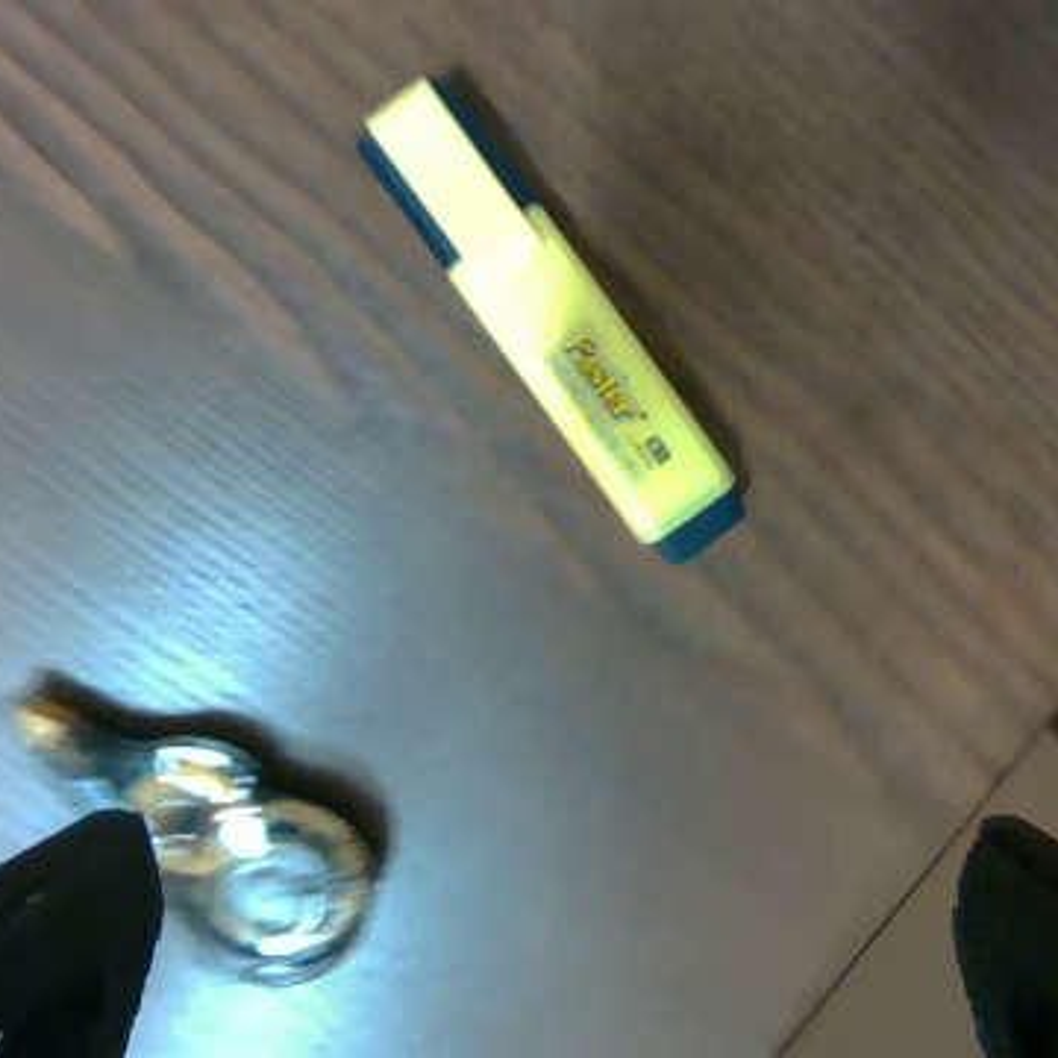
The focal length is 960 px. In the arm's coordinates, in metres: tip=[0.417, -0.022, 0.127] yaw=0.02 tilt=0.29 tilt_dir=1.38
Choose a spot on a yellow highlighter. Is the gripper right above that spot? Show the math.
Yellow highlighter: at (462, 192)
Spot straight below the gripper: (511, 574)
Gap right in the picture ≈ -0.010 m
Gap up in the picture ≈ 0.084 m
Picture right, in the arm's axes = (cos(yaw), sin(yaw)) = (cos(0.02), sin(0.02)) = (1.000, 0.020)
Picture up, in the arm's axes = (-sin(yaw), cos(yaw)) = (-0.020, 1.000)
Move = gap right × picture right + gap up × picture up = -0.010 × (1.000, 0.020) + 0.084 × (-0.020, 1.000) = (-0.012, 0.084) m
Goal = tip + move = (0.417, -0.022) + (-0.012, 0.084) = (0.405, 0.062) m
Length of the move = √((-0.012)² + 0.084²) = 0.085 m
Lined up (within 0.02 m)? 0.085 ≥ 0.02, so no
